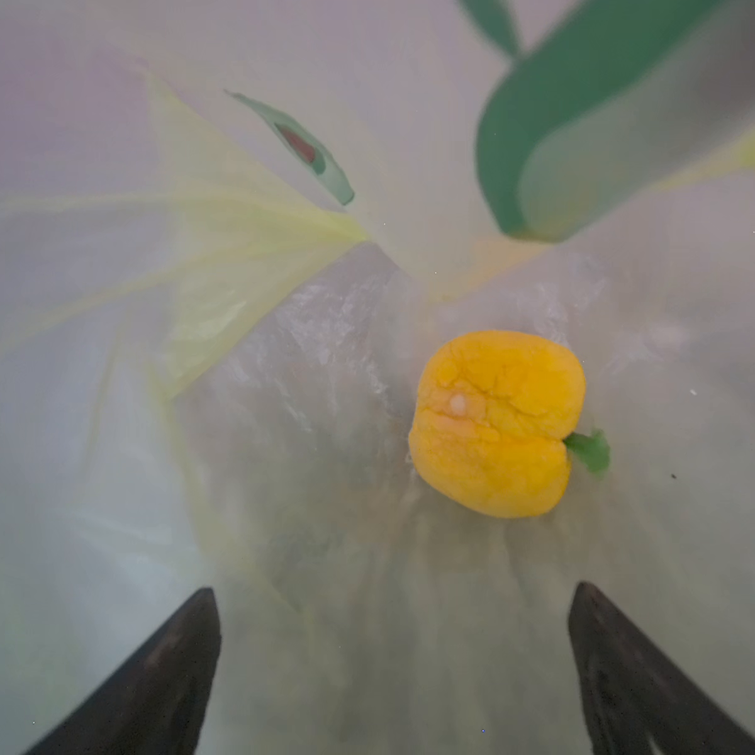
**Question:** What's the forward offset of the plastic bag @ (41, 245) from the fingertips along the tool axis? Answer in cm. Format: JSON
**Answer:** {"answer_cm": 22.4}

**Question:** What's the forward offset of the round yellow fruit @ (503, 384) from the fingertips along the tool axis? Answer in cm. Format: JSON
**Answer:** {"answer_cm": 6.3}

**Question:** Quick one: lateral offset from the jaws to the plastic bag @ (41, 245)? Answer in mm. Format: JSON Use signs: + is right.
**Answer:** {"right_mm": -226}

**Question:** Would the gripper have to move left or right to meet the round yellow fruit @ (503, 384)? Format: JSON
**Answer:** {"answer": "right"}

